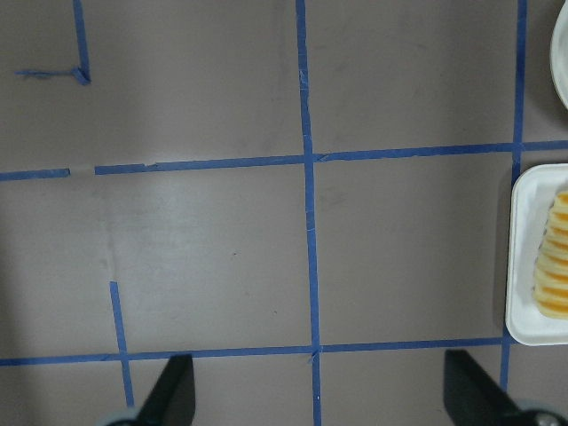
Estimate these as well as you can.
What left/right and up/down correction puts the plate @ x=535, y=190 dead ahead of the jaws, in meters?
Just 0.274m to the right and 0.049m up.
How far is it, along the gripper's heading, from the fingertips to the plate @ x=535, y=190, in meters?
About 0.322m along the axis.
